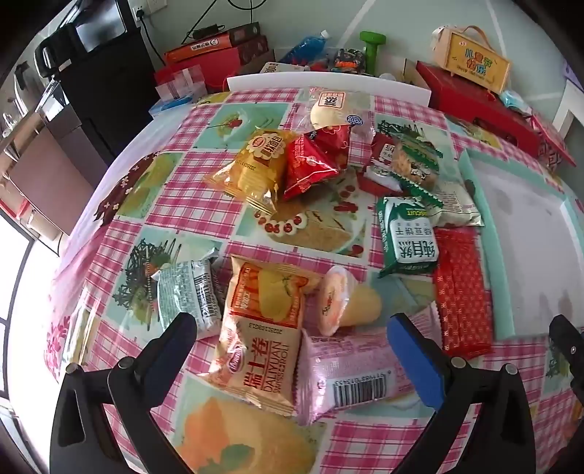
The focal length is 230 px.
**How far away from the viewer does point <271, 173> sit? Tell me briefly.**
18.1 cm.

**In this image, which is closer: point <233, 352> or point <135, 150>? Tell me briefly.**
Looks like point <233, 352>.

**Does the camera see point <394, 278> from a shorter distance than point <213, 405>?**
no

